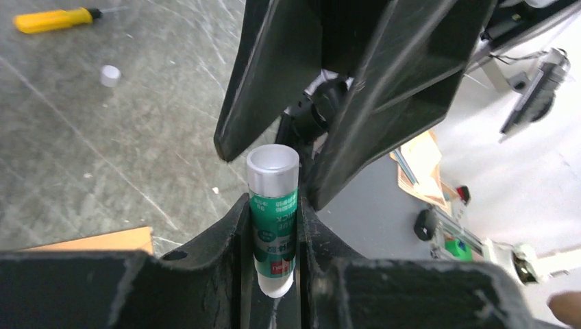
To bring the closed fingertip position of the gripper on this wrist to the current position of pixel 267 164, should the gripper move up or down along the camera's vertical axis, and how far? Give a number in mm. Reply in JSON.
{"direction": "up", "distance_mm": 18}

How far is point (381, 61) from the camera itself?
91mm

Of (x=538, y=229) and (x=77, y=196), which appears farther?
(x=538, y=229)

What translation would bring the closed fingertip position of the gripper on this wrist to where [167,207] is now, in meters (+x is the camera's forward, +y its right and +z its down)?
(0.236, -0.154, 0.036)

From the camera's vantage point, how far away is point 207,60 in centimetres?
51.8

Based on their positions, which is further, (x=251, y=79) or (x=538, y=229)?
(x=538, y=229)

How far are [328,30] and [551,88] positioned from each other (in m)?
0.797

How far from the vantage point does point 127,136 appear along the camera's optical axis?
0.386 metres

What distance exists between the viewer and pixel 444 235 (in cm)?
82.2

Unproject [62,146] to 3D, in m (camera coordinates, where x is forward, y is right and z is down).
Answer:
(0.336, -0.262, -0.023)

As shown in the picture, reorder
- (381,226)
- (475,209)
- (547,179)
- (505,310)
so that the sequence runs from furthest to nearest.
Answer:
(475,209), (547,179), (381,226), (505,310)

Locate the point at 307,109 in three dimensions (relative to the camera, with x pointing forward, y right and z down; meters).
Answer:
(0.547, 0.034, -0.105)

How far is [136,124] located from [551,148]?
5.112 feet

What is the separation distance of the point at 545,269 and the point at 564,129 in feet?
2.074

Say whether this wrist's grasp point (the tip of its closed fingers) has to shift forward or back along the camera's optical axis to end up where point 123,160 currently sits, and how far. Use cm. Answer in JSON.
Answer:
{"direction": "forward", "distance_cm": 22.3}

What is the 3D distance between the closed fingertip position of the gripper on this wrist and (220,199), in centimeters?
30.5

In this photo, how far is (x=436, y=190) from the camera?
2.815ft

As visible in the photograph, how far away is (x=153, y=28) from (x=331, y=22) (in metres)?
0.442

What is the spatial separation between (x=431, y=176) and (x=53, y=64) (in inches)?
35.18

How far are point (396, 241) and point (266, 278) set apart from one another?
61.2cm

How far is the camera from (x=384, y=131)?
0.125 meters

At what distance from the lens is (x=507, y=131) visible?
2.006 ft

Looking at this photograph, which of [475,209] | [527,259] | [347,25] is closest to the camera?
[347,25]

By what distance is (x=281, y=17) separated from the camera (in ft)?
0.341

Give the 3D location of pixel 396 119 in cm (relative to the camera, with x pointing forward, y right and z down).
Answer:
(13.0, 4.7, -2.1)

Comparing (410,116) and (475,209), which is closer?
(410,116)

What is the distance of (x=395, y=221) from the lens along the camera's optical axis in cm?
70.0
